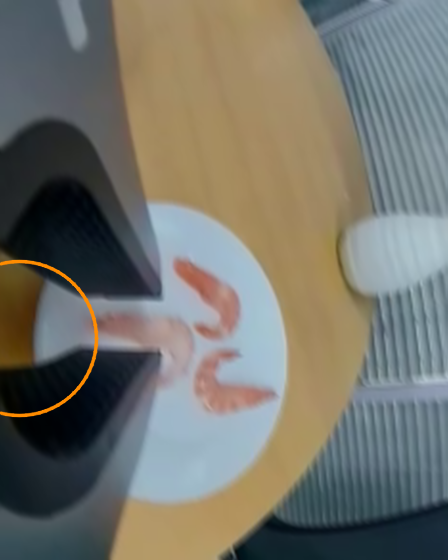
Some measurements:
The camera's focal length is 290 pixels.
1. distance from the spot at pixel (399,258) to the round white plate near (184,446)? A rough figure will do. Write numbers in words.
Two hundred eighty-eight millimetres.
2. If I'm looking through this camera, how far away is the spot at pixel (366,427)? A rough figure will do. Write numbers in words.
Four hundred seventy-eight millimetres.
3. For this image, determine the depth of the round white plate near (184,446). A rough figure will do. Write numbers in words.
One hundred twenty-nine millimetres.
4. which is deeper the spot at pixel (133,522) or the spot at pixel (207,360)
The spot at pixel (207,360).
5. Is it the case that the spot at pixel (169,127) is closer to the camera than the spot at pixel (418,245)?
Yes.
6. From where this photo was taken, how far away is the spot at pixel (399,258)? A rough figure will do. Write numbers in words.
Two hundred eighty-six millimetres.
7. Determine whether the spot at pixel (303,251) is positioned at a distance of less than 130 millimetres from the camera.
No.
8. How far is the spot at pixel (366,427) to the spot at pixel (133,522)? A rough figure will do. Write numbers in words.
Five hundred twenty-seven millimetres.
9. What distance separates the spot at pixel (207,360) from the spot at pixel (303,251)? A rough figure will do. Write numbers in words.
One hundred sixty-two millimetres.
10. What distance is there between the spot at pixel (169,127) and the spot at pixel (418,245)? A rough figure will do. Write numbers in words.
Two hundred seventy millimetres.
